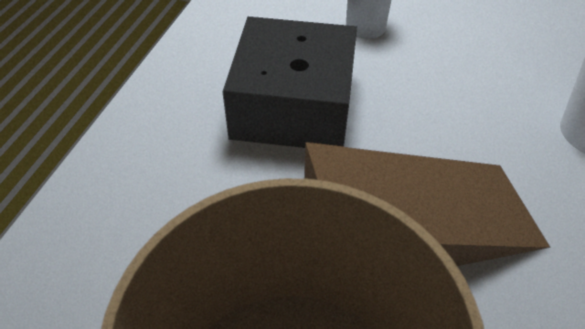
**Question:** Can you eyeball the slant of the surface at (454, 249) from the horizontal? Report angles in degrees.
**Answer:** 90 degrees.

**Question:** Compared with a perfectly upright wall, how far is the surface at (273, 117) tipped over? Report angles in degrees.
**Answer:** 0 degrees.

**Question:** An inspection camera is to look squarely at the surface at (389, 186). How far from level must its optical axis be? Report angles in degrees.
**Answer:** 68 degrees.

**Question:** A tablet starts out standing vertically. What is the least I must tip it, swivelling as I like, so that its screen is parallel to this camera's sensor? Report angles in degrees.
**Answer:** 50 degrees.

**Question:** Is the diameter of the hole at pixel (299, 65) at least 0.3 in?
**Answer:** Yes.

